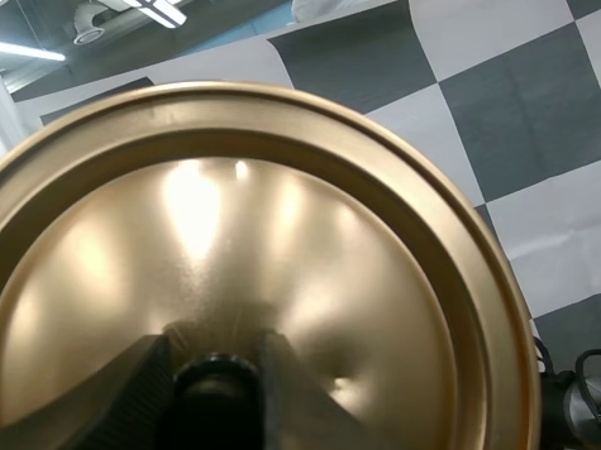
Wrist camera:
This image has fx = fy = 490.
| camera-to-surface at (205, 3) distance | 4.8 m |
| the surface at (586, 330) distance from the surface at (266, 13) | 4.7 m |
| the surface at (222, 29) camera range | 4.8 m |
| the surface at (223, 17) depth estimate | 4.8 m |
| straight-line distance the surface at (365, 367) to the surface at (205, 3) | 5.2 m |
